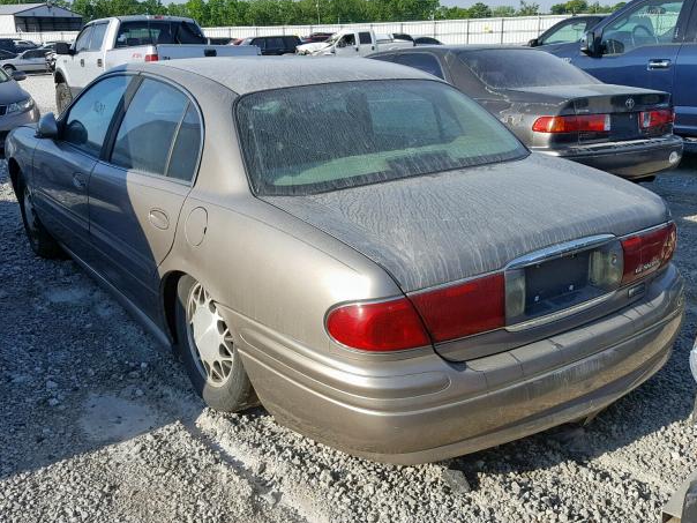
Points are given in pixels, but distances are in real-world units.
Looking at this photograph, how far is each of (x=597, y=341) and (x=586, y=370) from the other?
0.37 ft

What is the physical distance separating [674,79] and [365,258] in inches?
270

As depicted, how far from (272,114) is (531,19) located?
134ft

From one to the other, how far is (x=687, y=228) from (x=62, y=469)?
198 inches

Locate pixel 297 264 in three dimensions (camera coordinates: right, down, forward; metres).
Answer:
(-0.17, 0.01, 2.47)

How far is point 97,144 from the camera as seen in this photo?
4120 mm

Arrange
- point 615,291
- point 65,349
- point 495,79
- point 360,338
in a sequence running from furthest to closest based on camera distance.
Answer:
point 495,79 → point 65,349 → point 615,291 → point 360,338

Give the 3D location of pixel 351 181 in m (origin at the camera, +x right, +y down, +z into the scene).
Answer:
(0.01, -0.33, 2.99)

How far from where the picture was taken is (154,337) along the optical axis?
3.84m

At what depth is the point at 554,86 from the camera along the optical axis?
6.32 m

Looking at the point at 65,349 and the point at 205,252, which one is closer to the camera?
the point at 205,252

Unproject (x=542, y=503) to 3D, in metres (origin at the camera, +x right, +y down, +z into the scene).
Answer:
(0.71, 0.88, 2.65)

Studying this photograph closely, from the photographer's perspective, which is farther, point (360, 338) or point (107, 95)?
point (107, 95)

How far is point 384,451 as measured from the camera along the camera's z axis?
7.98ft

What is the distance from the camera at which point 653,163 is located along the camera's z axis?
19.6ft

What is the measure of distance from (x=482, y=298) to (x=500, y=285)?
78mm

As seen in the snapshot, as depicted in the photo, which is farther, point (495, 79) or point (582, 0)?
point (582, 0)

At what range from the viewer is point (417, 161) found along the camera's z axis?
10.5 feet

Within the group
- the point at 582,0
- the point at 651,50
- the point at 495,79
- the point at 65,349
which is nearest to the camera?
the point at 65,349

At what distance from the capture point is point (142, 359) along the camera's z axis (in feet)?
12.7

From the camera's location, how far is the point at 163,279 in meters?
3.32

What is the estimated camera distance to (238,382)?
9.80 ft

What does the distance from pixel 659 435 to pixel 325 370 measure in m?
1.57
